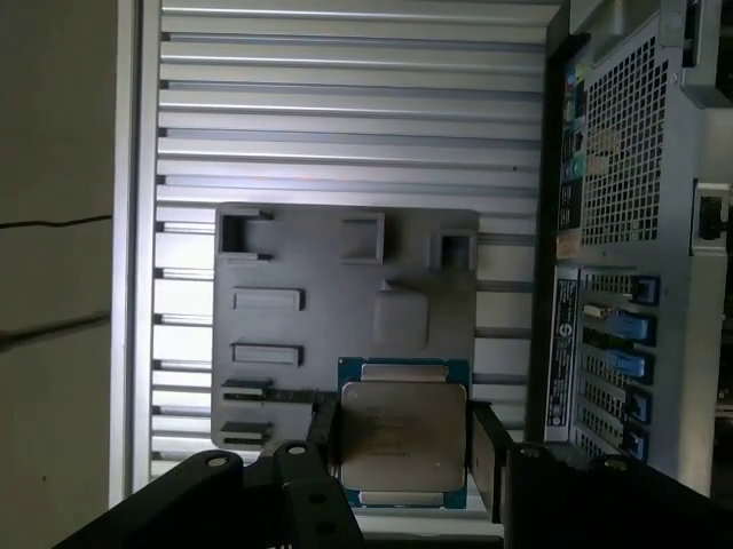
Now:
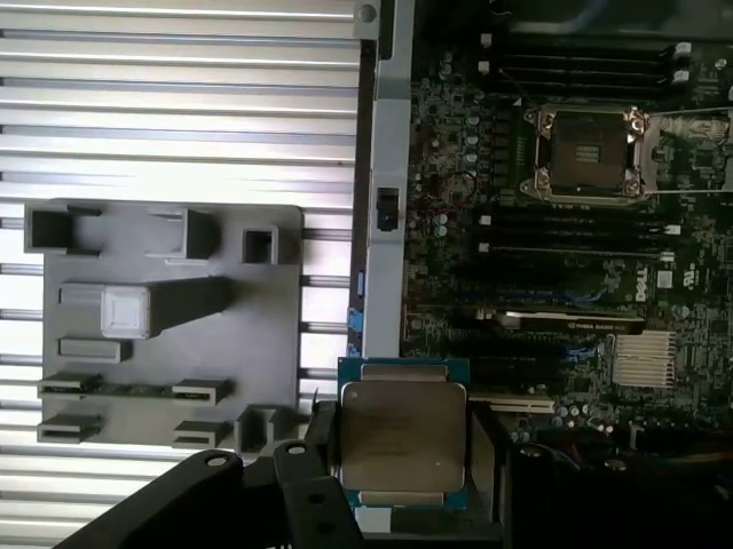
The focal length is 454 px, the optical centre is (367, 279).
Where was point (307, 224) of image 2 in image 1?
[481, 229]
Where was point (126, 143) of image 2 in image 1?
[299, 146]
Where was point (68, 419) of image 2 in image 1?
[241, 426]
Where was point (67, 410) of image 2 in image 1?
[235, 417]
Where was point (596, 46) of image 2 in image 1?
out of view
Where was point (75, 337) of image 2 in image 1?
[249, 343]
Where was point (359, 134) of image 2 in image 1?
[544, 139]
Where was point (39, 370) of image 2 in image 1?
[208, 376]
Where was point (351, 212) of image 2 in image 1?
[530, 217]
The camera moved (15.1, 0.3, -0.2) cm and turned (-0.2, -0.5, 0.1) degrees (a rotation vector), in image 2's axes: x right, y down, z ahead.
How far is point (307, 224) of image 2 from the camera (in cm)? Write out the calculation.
Same point in image 1: (481, 229)
Lens distortion: small
Corrected for the turn = (481, 229) rotated by (0.2, 0.5, -0.1) degrees = (485, 227)
Parallax in x = 485 - 307 = 178 px
Pixels from centre = 485 - 367 = 118 px
Depth = (focal length * move right - pixels from centre * move ahead) / parallax = (454 * 15.1 - 118 * (-0.2)) / 178 = (6855.4 - (-23.6)) / 178 = 6879 / 178 = 38.6 cm
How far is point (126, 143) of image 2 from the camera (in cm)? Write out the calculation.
Same point in image 1: (299, 146)
Lens distortion: small
Corrected for the turn = (299, 146) rotated by (0.2, 0.5, -0.1) degrees = (303, 145)
Parallax in x = 303 - 126 = 177 px
Pixels from centre = 303 - 367 = -64 px
Depth = (focal length * move right - pixels from centre * move ahead) / parallax = (454 * 15.1 - (-64) * (-0.2)) / 177 = (6855.4 - 12.8) / 177 = 6842.6 / 177 = 38.7 cm
